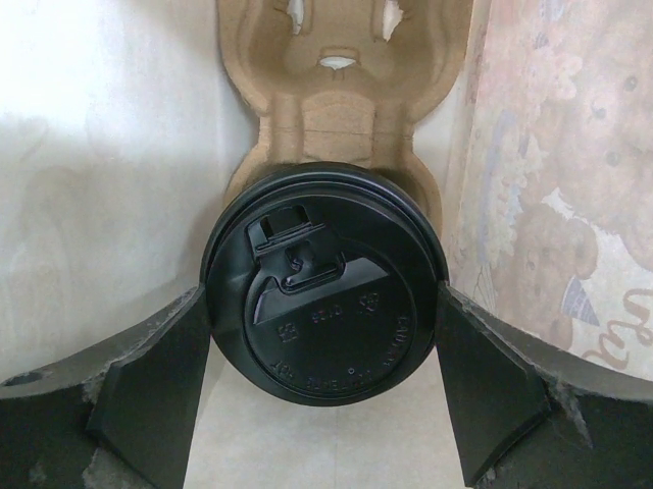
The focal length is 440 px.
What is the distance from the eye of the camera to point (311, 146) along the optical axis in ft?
0.571

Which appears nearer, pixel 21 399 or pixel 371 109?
pixel 21 399

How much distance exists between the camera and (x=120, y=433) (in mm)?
80

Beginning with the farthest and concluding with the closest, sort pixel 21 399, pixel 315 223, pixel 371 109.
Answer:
pixel 371 109
pixel 315 223
pixel 21 399

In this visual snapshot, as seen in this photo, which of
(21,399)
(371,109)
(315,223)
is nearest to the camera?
(21,399)

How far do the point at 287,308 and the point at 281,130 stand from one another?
72 millimetres

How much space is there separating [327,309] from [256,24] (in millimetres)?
105

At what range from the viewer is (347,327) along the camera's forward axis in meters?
0.144

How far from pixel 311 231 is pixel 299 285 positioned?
0.018 m

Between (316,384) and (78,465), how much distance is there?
0.301 ft

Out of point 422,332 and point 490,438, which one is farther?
point 422,332

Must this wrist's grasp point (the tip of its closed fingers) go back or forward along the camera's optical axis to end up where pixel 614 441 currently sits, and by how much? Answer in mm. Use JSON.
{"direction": "back", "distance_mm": 95}

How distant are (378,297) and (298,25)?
111 millimetres

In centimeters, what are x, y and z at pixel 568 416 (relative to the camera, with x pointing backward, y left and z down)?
(-6.5, -3.6, 2.6)

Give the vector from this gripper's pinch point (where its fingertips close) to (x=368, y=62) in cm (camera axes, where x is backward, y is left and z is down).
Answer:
(-2.7, -1.8, -9.0)

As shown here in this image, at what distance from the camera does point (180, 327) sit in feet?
0.363

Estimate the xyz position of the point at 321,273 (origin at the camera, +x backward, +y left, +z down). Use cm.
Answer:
(-14.0, 0.1, 0.9)

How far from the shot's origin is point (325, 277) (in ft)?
0.459

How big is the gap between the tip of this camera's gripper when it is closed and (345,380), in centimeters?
3.0

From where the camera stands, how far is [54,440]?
0.061 metres

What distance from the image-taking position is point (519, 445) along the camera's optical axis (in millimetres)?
82

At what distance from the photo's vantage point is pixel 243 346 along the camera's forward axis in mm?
146

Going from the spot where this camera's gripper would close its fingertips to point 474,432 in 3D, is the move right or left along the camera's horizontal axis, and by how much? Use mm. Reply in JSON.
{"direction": "right", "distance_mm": 37}

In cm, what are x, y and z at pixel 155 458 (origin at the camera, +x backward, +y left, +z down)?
(-9.6, 3.7, 4.7)

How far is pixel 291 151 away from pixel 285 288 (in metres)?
0.062

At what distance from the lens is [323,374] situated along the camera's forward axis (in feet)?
0.491

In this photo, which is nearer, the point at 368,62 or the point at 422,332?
the point at 422,332
